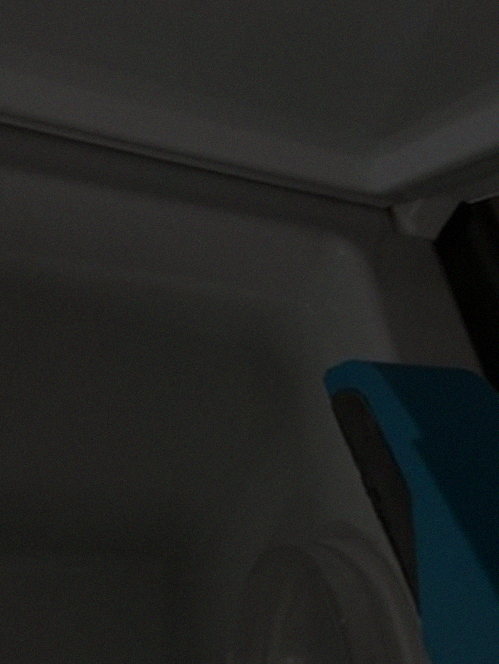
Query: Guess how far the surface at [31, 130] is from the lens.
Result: around 20.5 centimeters
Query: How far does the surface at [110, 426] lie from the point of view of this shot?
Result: around 29.8 centimeters
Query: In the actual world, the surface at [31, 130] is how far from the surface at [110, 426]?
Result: around 13.3 centimeters
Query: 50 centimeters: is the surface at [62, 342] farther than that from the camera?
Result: no
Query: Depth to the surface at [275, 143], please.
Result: around 21.7 centimeters
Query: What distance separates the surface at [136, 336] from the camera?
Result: around 25.9 centimeters
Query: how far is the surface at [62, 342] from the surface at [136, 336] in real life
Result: around 2.6 centimeters
